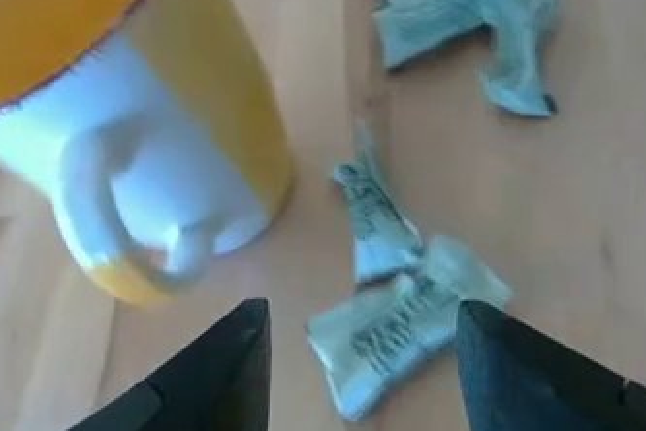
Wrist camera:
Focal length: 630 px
In its own frame, the gripper should go toward the cup by 6 cm to the left and 4 cm up.
Measured along the approach axis, the fingertips are short of the cup by 5 cm.
Compared with the fingertips, the white handle sits off to the side by 6 cm to the left.
Along the tool axis, the white handle sits beyond the tool tip by 4 cm.
